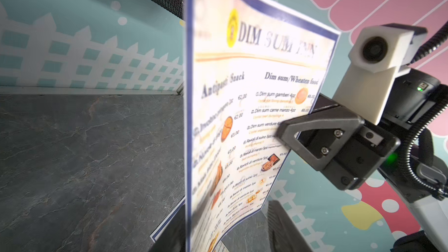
What is the lateral distance, with direction, from the gripper tips to the menu @ (245,131)? Give it in inches.
right: 0.5 in
After a 0.9 in push forward along its pointing axis, is the end effector still shy of the menu @ (245,131)?
A) No
B) Yes
B)
Is moving up or moving down in the wrist cam view what aims the gripper at the menu @ (245,131)?
A) down
B) up
B)
